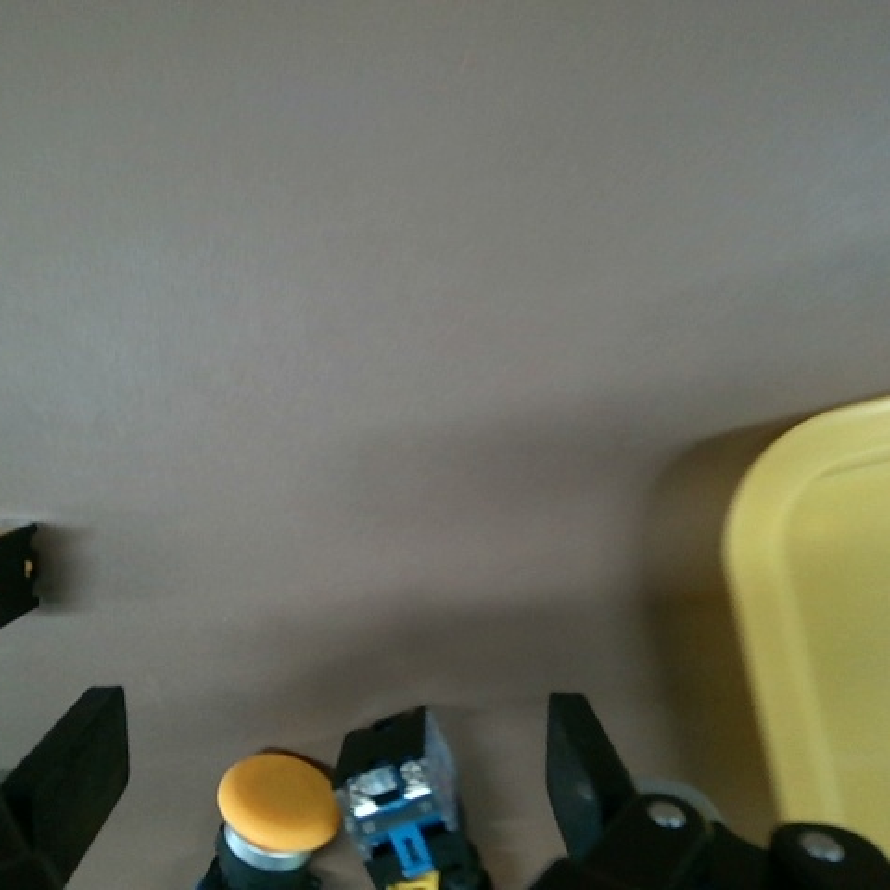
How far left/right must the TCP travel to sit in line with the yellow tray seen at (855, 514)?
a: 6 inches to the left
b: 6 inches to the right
b
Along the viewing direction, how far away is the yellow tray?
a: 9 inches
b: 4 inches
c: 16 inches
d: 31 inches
a
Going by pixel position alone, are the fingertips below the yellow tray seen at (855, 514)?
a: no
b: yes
b
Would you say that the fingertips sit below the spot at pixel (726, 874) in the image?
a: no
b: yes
a
